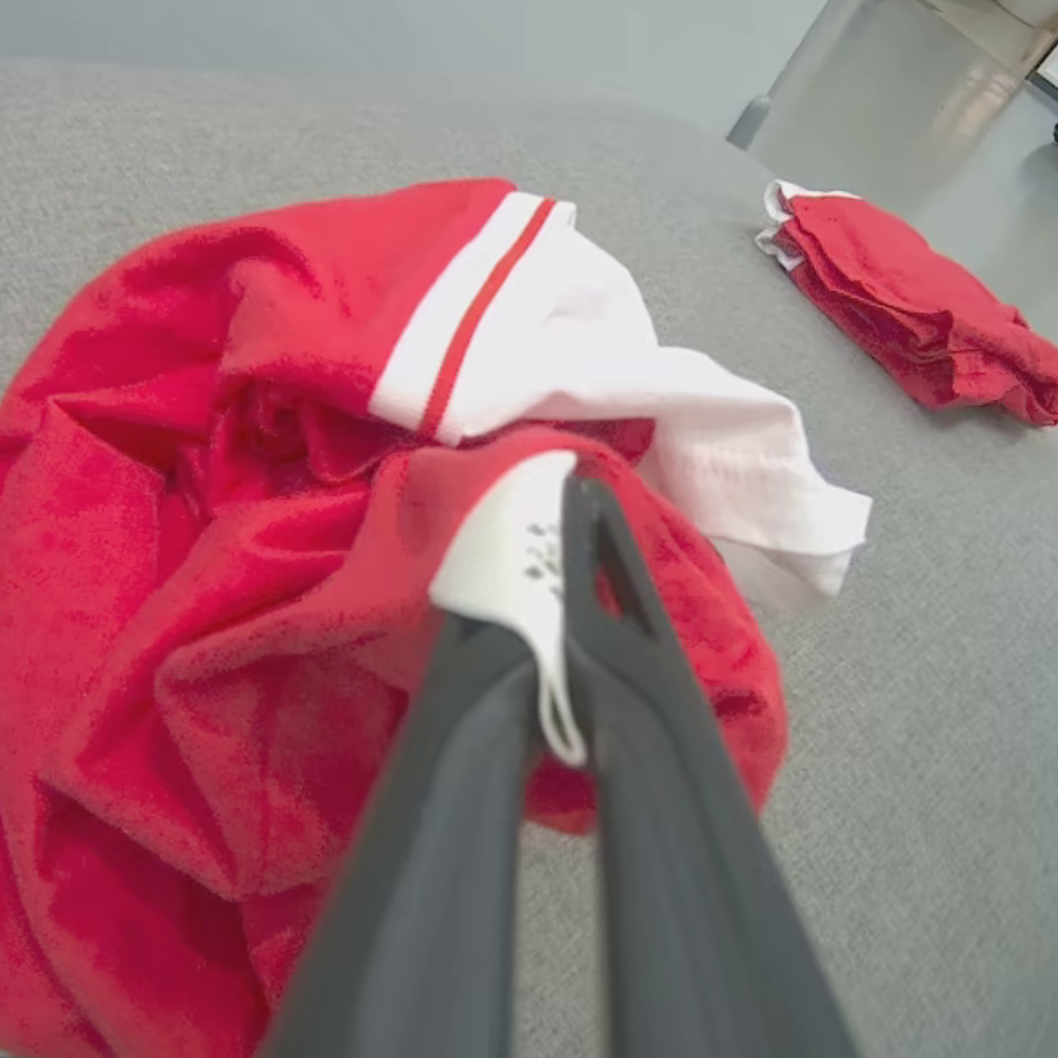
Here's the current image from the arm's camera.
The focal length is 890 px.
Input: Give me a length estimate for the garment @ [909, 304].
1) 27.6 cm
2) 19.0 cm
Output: 2
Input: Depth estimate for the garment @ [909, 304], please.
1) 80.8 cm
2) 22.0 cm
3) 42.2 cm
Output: 3
